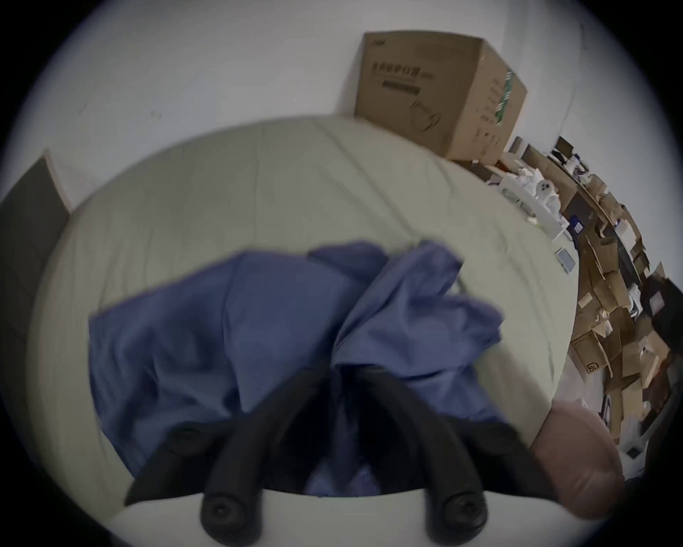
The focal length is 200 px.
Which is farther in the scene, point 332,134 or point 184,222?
point 332,134

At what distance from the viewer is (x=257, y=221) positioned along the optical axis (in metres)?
0.257

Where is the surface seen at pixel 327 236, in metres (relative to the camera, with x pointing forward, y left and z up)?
(0.253, 0.019, 0.048)

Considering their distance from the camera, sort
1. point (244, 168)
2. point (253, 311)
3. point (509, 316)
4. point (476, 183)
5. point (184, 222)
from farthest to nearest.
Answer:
point (476, 183) > point (244, 168) > point (184, 222) > point (509, 316) > point (253, 311)

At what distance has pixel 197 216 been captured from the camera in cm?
25.3

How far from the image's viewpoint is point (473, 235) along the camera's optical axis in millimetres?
309

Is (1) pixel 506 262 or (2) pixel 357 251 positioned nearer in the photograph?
(2) pixel 357 251

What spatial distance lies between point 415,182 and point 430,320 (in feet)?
1.109

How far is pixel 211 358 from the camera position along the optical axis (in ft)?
0.450

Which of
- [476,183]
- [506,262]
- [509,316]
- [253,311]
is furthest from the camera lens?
[476,183]

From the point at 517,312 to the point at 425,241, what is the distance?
18.2cm

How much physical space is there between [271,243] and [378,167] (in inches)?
12.42

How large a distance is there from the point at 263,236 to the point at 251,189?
0.126m

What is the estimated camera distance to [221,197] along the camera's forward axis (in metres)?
0.286

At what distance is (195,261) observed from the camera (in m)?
0.206

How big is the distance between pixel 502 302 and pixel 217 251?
0.390 meters

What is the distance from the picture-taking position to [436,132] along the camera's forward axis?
0.542 meters

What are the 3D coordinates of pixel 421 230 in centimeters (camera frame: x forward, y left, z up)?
(28.9, -12.2, 6.7)

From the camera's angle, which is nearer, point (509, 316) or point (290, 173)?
point (509, 316)

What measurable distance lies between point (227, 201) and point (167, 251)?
4.93 inches

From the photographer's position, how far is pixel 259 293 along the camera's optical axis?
0.526ft

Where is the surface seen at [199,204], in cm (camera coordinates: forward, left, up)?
(27.1, 23.9, 11.7)

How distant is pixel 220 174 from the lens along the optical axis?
33.3 cm
